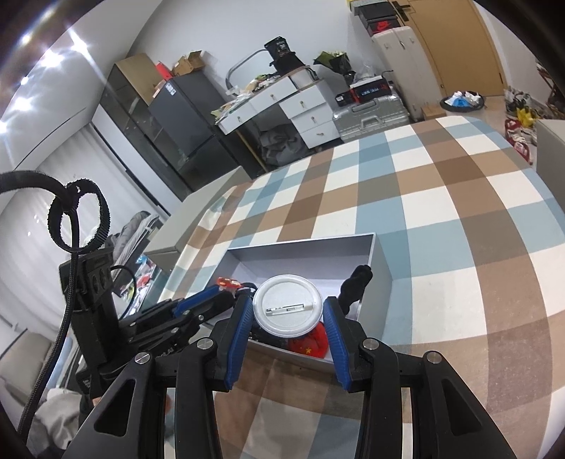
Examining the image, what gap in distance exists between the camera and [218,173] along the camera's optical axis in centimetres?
210.3

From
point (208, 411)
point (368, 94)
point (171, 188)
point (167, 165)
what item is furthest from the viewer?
point (171, 188)

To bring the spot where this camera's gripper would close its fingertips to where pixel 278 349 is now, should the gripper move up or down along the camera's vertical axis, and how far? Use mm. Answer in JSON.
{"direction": "down", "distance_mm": 34}

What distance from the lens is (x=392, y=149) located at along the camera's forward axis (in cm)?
33.8

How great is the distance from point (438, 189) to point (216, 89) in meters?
2.424

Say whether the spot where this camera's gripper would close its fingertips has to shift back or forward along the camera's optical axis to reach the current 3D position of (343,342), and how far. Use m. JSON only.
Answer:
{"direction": "back", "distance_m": 0.050}

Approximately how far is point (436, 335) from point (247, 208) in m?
0.461

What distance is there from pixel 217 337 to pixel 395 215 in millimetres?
232

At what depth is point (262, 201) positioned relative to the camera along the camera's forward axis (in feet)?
1.589

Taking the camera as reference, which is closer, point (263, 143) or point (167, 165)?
point (263, 143)

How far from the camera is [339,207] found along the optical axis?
30.7 cm

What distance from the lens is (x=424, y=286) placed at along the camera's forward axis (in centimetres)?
16.2

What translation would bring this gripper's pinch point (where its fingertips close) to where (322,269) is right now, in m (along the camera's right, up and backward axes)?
(0.033, 0.013, -0.086)

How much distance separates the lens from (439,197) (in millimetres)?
211

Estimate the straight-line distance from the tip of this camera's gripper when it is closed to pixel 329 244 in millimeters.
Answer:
73

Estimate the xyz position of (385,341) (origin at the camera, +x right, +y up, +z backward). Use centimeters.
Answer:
(7.8, -7.7, -15.1)

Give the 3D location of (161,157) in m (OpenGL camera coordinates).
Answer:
(-1.541, 1.072, -2.166)

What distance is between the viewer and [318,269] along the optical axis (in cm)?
21.9

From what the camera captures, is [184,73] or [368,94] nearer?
[368,94]

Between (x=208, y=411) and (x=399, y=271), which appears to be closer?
(x=208, y=411)

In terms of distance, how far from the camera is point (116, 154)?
2.222 metres

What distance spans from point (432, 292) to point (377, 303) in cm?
5.9

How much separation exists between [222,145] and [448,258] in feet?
6.751

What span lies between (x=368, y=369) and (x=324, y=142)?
5.783ft

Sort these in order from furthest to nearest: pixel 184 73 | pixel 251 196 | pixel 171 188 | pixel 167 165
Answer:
pixel 171 188 → pixel 167 165 → pixel 184 73 → pixel 251 196

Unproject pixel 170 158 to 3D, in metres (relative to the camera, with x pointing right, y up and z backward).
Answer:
(-1.425, 1.042, -2.186)

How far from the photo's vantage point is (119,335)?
0.464 ft
